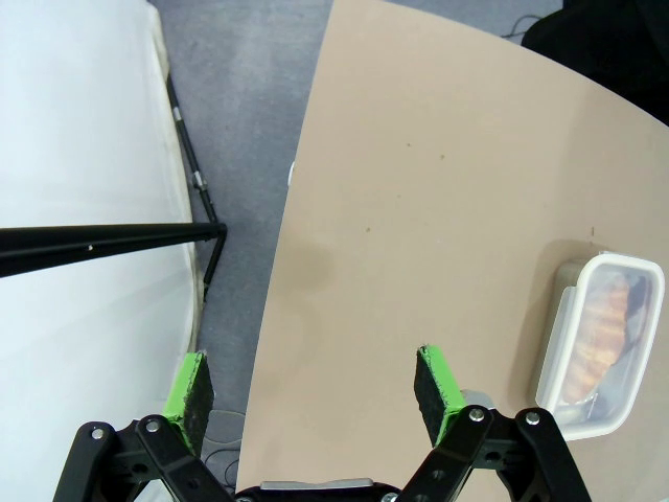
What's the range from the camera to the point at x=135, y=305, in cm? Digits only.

96.2

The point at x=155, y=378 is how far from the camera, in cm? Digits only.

101.8

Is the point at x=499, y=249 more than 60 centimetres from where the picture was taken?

No

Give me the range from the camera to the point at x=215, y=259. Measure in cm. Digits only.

130.3

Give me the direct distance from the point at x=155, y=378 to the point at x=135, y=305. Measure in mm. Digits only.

232

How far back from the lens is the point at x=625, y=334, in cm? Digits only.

34.2

